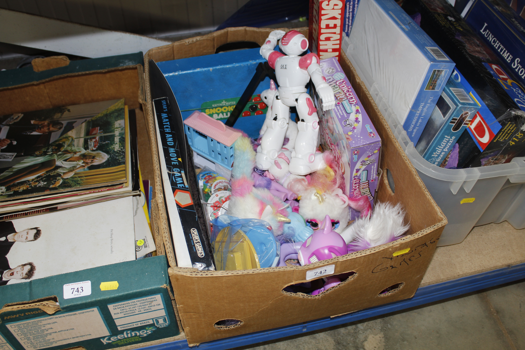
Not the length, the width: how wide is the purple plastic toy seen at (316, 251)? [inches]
4.2 inches.

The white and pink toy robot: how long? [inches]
9.9 inches.

